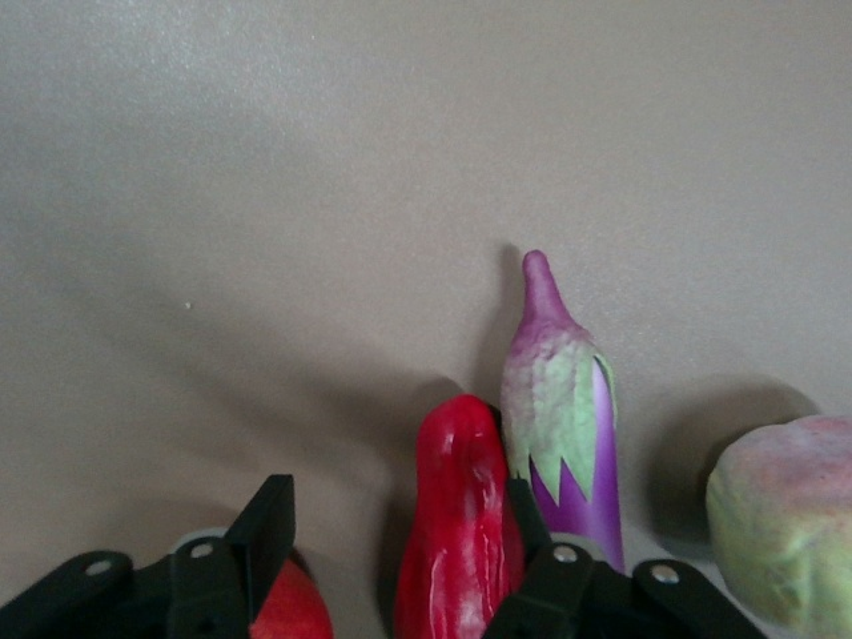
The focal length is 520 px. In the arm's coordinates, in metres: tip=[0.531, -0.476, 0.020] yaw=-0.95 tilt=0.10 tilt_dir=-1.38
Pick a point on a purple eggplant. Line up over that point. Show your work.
Purple eggplant: pixel (566, 414)
Where the gripper would land: (396, 486)
Gap right in the image: about 0.052 m
Gap up in the image: about 0.034 m
Image right, in the arm's axes = (cos(yaw), sin(yaw)) = (cos(-0.95), sin(-0.95)) = (0.582, -0.813)
Image up, in the arm's axes = (-sin(yaw), cos(yaw)) = (0.813, 0.582)
Move = gap right * image right + gap up * image up = 0.052 * (0.582, -0.813) + 0.034 * (0.813, 0.582) = (0.058, -0.022) m
Target = tip + move = (0.531, -0.476) + (0.058, -0.022) = (0.589, -0.498) m
Distance to move = sqrt(0.058^2 + (-0.022)^2) = 0.062 m
Lined up to begin with (within 0.02 m)? 0.062 >= 0.02, so no
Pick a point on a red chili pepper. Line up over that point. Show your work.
Red chili pepper: pixel (459, 533)
Where the gripper would land: (396, 486)
Gap right in the image: about 0.020 m
Gap up in the image: about -0.003 m
Image right, in the arm's axes = (cos(yaw), sin(yaw)) = (cos(-0.95), sin(-0.95)) = (0.582, -0.813)
Image up, in the arm's axes = (-sin(yaw), cos(yaw)) = (0.813, 0.582)
Move = gap right * image right + gap up * image up = 0.020 * (0.582, -0.813) + (-0.003) * (0.813, 0.582) = (0.009, -0.018) m
Target = tip + move = (0.531, -0.476) + (0.009, -0.018) = (0.540, -0.494) m
Distance to move = sqrt(0.009^2 + (-0.018)^2) = 0.02012 m
Lined up to begin with (within 0.02 m)? 0.02012 >= 0.02, so no
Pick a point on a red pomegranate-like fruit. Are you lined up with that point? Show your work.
Red pomegranate-like fruit: pixel (288, 610)
Where the gripper would land: (396, 486)
Gap right in the image: about -0.034 m
Gap up in the image: about -0.021 m
Image right, in the arm's axes = (cos(yaw), sin(yaw)) = (cos(-0.95), sin(-0.95)) = (0.582, -0.813)
Image up, in the arm's axes = (-sin(yaw), cos(yaw)) = (0.813, 0.582)
Move = gap right * image right + gap up * image up = -0.034 * (0.582, -0.813) + (-0.021) * (0.813, 0.582) = (-0.037, 0.015) m
Target = tip + move = (0.531, -0.476) + (-0.037, 0.015) = (0.494, -0.461) m
Distance to move = sqrt((-0.037)^2 + 0.015^2) = 0.040 m
Lined up (within 0.02 m)? 0.040 >= 0.02, so no
